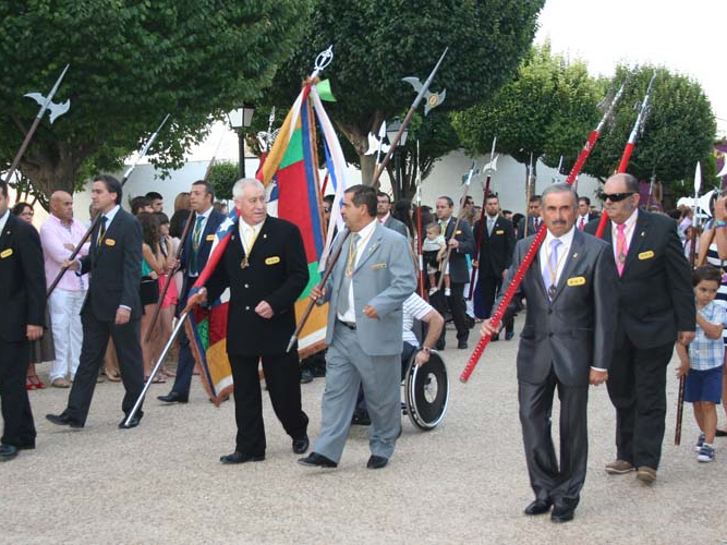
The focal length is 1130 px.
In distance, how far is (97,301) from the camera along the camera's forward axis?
8.78m

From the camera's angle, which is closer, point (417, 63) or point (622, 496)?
point (622, 496)

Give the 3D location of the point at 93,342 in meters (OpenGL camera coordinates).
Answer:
(-2.10, -0.55, -8.76)

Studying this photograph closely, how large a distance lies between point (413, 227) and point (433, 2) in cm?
1251

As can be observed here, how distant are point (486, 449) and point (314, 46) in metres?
18.6

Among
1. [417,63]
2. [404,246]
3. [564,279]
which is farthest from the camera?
[417,63]

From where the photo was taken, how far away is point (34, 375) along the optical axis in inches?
442

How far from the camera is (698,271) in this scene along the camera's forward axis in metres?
8.09

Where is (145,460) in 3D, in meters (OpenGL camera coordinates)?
(-1.46, -1.26, -7.57)

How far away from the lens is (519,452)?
303 inches

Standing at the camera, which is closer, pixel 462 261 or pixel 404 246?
pixel 404 246

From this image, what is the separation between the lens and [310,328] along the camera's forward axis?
8.96 metres

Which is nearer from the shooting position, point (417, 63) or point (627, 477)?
point (627, 477)

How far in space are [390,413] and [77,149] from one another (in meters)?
12.0

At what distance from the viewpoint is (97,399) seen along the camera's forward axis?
10385mm

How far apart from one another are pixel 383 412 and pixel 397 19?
18090 millimetres

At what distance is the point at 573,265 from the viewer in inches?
232

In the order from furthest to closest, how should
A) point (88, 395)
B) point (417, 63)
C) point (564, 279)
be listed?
point (417, 63) → point (88, 395) → point (564, 279)

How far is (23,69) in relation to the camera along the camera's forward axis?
14.3 metres

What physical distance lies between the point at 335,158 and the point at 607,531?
4.31 metres

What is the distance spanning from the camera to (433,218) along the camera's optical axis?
52.3 feet

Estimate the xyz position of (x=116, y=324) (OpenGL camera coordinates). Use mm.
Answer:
(-1918, -401, -8767)

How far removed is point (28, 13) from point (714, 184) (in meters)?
42.5
